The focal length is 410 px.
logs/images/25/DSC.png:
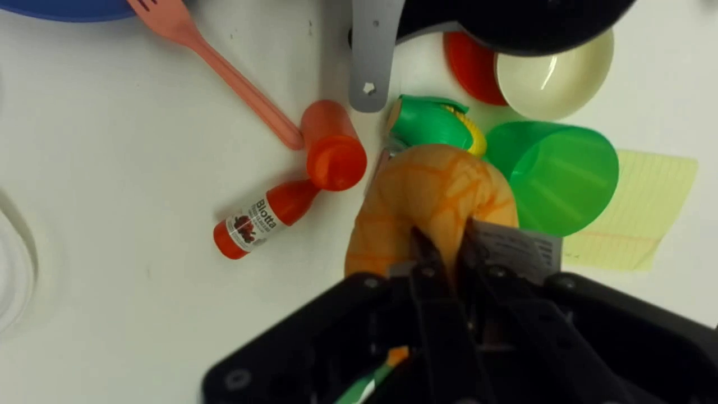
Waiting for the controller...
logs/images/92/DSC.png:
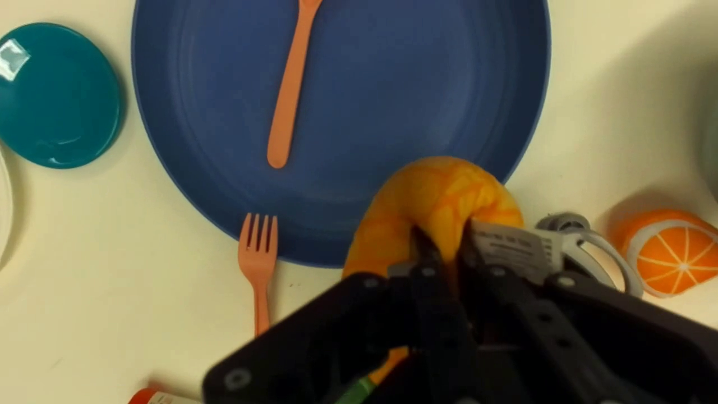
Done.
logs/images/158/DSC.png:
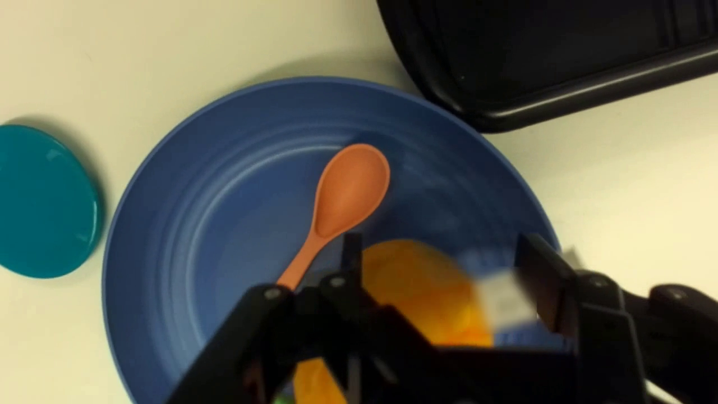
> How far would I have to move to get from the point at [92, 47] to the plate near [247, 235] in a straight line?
Roughly 14.9 centimetres.
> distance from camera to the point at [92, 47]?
Roughly 25.0 centimetres.
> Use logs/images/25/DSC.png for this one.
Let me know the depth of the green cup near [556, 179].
Roughly 28.8 centimetres.
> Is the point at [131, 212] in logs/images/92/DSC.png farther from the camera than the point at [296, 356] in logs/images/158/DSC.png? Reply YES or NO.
YES.
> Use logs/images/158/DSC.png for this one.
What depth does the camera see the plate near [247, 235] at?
Roughly 24.7 centimetres.
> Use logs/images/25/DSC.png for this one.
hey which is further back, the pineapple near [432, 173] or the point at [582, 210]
The point at [582, 210].
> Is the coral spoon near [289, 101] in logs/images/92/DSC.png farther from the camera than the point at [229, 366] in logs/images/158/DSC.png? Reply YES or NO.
YES.
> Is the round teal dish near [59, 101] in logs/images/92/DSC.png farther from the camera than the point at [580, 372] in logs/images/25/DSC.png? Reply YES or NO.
YES.
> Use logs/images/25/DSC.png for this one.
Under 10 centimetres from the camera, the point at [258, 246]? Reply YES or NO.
NO.
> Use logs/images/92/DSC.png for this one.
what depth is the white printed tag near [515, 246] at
Roughly 13.5 centimetres.
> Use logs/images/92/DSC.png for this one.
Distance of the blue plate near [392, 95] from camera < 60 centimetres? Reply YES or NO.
YES.
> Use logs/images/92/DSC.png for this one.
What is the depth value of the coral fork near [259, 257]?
Roughly 26.0 centimetres.
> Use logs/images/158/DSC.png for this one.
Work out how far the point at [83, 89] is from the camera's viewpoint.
Roughly 25.5 centimetres.
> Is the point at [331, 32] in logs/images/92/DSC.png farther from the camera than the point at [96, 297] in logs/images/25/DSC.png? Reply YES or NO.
NO.
